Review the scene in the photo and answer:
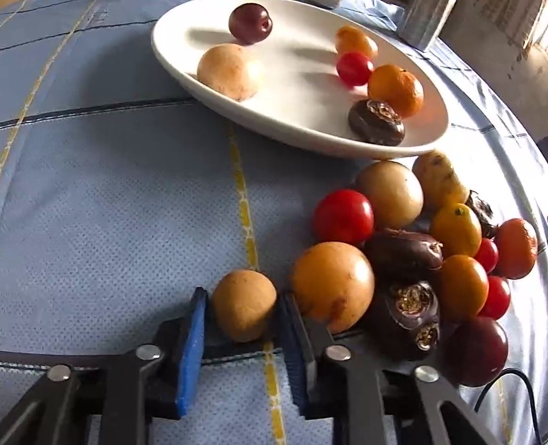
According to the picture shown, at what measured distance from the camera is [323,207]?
0.463 ft

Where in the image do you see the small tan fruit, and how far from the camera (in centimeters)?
[243,311], 10.7 centimeters

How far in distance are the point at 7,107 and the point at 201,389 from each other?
247 millimetres

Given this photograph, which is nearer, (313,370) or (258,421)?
(313,370)

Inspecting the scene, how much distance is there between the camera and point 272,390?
4.42 inches

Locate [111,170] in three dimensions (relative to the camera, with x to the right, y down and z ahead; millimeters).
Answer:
(-90, -30, 147)

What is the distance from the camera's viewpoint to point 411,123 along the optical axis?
217 millimetres

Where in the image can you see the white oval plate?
(294,124)

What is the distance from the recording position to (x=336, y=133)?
0.629 feet

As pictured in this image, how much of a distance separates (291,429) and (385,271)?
83 millimetres

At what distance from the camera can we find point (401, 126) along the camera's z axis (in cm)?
18.0

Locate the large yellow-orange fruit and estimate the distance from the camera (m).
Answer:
[333, 286], 0.114 m

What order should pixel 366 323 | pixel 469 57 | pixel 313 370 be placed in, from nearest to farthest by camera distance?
pixel 313 370, pixel 366 323, pixel 469 57

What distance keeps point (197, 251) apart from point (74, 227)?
6.6 cm

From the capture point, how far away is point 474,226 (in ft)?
0.49

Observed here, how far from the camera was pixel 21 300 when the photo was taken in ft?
0.32

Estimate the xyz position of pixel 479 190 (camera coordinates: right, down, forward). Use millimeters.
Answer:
(195, -30, 229)

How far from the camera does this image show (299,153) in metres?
0.18

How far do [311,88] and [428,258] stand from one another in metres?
0.16
